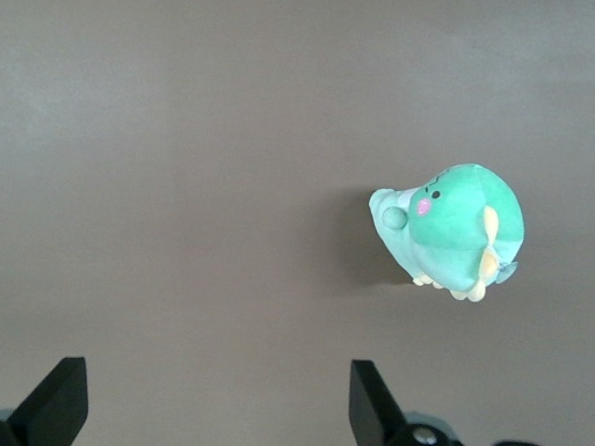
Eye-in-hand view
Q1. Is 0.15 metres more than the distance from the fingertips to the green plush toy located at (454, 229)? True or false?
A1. false

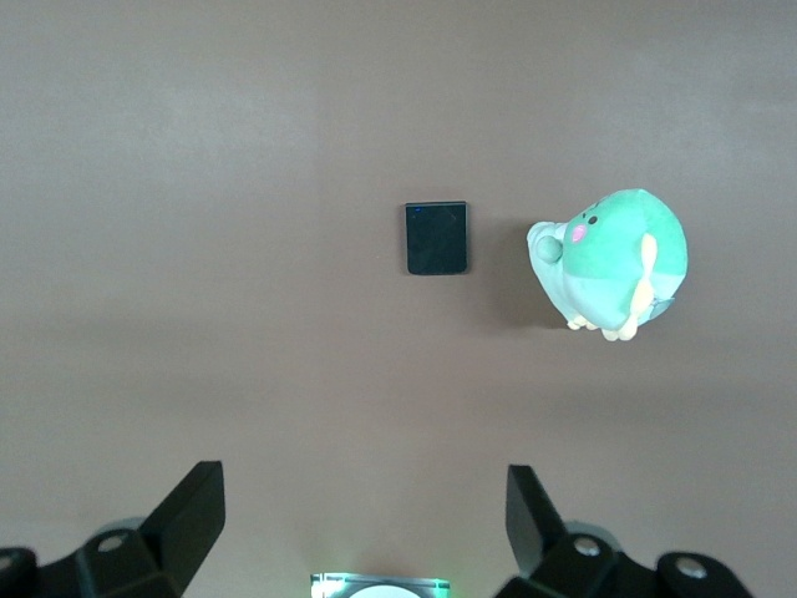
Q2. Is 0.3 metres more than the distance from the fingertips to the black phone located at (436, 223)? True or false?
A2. false

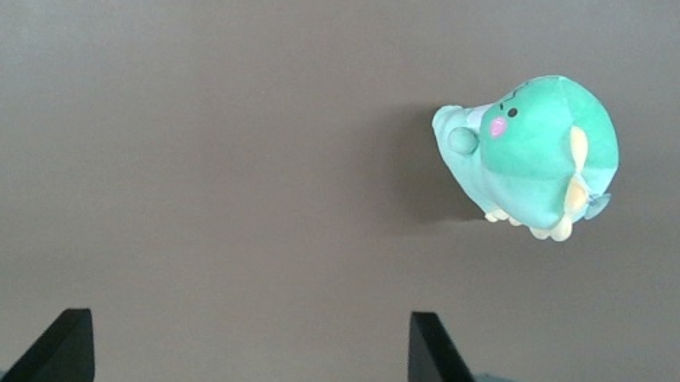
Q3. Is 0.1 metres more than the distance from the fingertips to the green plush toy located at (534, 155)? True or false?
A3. false

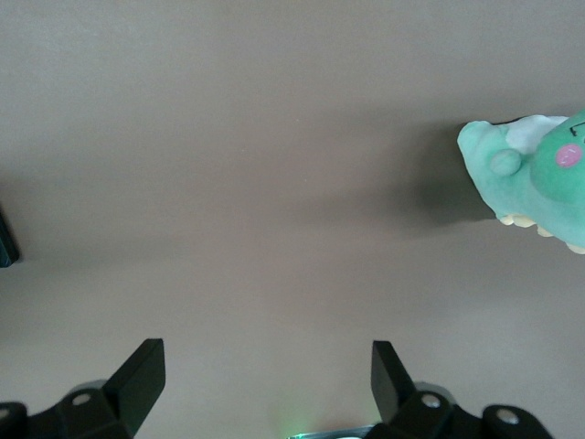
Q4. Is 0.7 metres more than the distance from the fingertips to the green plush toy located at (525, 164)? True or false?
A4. true

